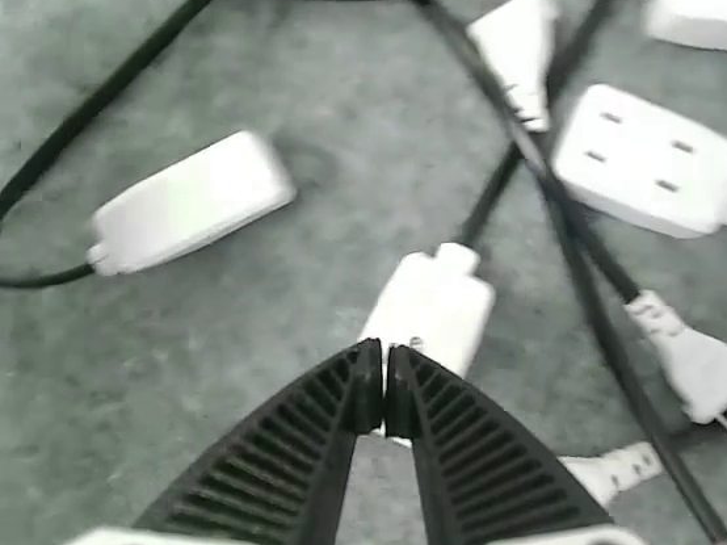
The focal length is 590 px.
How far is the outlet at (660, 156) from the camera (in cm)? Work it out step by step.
Actual span ≈ 3.3 cm
Edge pixels: (632, 223), (679, 114)
Apparent span = √((679 - 632)² + (223 - 114)²) = 119 px
Distance = focal length × actual span / apparent span = 590 × 3.3 / 119 = 16.4 cm
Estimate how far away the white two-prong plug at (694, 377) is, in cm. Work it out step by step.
Actual span ≈ 2.0 cm
Edge pixels: (681, 399), (719, 341)
Apparent span = √((719 - 681)² + (399 - 341)²) = 69 px
Distance = focal length × actual span / apparent span = 590 × 2.0 / 69 = 17.1 cm
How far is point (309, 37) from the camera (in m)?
0.191
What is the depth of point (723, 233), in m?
0.185
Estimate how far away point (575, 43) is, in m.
0.185
